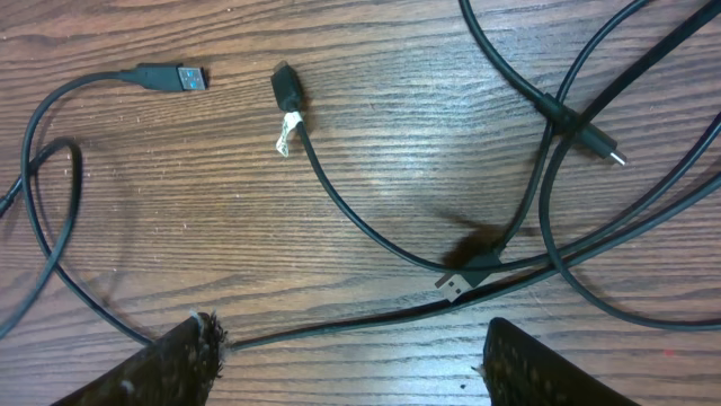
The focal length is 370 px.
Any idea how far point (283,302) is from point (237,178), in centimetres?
7.5 centimetres
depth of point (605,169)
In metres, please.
0.155 metres
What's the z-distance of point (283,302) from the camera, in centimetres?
21.0 centimetres
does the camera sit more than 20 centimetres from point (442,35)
no
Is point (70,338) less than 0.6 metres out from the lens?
yes
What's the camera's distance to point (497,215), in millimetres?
170 millimetres
